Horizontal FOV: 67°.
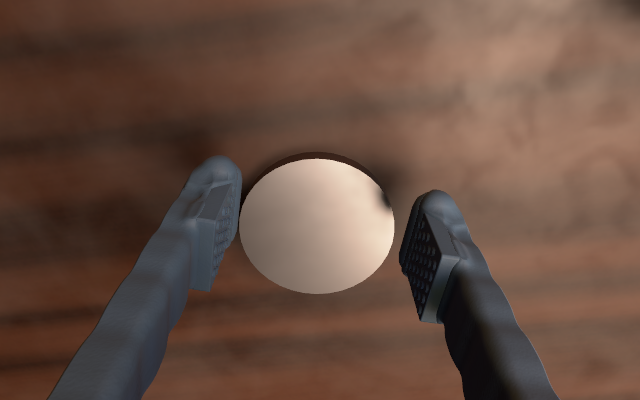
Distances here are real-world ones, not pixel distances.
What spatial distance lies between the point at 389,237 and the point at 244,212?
0.205 ft

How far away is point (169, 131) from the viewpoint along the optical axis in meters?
0.196

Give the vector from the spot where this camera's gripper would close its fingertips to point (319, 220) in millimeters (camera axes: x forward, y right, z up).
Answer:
(28, -1, -3)

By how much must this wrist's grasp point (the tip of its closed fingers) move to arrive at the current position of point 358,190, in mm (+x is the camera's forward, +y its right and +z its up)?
(21, 14, 10)

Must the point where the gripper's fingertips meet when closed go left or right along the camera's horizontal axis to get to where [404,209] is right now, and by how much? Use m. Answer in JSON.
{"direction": "right", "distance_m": 0.035}

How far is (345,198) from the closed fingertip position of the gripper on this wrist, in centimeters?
2.5

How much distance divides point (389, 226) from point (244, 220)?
61 mm

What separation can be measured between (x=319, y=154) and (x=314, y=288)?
0.207 ft

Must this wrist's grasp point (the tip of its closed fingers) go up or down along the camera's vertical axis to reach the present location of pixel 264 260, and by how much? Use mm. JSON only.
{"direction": "down", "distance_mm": 21}

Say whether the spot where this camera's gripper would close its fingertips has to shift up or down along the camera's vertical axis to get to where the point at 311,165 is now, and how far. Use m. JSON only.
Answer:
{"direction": "up", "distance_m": 0.020}

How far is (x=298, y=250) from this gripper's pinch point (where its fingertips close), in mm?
39

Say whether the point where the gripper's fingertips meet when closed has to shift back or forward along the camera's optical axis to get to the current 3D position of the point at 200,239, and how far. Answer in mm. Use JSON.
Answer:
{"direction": "back", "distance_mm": 38}

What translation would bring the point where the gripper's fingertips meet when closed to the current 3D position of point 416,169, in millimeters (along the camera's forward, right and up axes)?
(25, 39, 19)

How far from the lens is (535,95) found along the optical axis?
18.8cm

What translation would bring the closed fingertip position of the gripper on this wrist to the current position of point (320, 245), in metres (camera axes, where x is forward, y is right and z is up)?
(0.033, -0.001, -0.014)

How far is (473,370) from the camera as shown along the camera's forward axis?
0.118 metres

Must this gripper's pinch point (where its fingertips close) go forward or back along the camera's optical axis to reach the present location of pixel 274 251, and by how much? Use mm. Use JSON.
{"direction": "forward", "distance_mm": 35}

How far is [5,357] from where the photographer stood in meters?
0.250

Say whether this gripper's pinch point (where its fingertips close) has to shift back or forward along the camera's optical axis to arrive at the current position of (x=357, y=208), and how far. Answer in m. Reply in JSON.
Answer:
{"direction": "forward", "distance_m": 0.025}

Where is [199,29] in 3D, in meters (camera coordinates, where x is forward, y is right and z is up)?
(0.178, -0.044, 0.063)
